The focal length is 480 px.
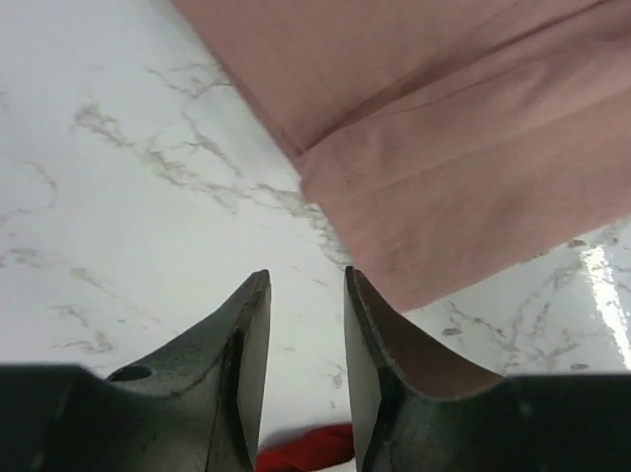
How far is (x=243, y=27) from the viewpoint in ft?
0.602

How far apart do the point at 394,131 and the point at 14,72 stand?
0.157 metres

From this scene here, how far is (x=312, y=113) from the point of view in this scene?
0.652 feet

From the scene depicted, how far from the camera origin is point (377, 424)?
7.2 centimetres

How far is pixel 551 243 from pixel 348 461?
0.572 feet

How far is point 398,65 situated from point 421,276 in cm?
10.8

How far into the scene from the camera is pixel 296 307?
0.852ft

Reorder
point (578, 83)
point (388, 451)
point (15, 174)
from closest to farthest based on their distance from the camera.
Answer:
1. point (388, 451)
2. point (578, 83)
3. point (15, 174)

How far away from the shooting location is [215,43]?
0.185m

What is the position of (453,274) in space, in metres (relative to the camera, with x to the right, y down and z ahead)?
(0.071, 0.019, 0.250)

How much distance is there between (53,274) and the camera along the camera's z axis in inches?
9.66

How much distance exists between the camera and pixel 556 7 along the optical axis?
184 mm

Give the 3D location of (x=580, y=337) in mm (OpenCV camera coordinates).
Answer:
(151, 58, 276)

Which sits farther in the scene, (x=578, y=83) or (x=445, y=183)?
(x=445, y=183)

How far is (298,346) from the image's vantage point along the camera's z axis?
0.901ft

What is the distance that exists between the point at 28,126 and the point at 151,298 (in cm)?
10.2

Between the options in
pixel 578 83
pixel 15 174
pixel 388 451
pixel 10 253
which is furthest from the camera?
pixel 10 253

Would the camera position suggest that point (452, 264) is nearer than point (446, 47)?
No

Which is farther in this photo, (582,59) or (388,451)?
(582,59)

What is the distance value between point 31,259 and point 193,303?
84 millimetres

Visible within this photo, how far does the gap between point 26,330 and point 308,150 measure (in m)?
0.190

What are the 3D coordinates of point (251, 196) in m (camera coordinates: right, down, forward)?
(-0.030, -0.018, 0.225)

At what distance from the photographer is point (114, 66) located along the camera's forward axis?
192 mm
